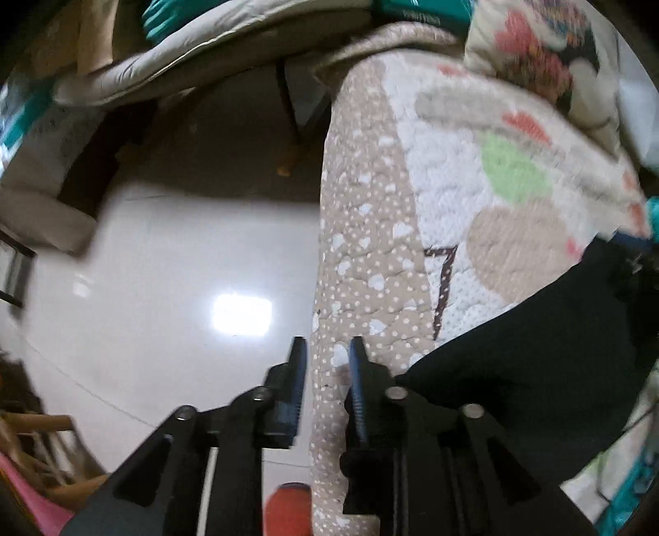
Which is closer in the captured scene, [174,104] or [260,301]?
[260,301]

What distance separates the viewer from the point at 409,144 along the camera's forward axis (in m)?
0.19

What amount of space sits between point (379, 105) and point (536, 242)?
0.20 meters

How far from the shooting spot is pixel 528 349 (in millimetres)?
118

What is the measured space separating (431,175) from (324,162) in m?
0.14

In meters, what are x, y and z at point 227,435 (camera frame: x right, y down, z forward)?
(-0.029, 0.045, 0.059)

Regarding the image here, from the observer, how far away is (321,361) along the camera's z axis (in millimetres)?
190

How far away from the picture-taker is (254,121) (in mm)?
665

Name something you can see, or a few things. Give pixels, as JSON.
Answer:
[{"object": "black pants", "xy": [536, 363]}]

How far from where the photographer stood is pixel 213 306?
0.50 meters

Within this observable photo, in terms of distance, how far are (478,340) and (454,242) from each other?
0.07 m

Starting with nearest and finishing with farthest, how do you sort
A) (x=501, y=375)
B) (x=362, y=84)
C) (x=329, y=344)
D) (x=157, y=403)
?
(x=501, y=375), (x=329, y=344), (x=362, y=84), (x=157, y=403)

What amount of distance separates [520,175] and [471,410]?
22.4cm

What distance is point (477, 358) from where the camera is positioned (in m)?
0.13

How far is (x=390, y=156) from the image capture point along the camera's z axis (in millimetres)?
195

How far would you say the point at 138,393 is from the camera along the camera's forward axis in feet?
1.40

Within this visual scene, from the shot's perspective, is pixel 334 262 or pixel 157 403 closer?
pixel 334 262

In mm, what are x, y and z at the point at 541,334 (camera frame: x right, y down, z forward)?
(143, 38, 122)
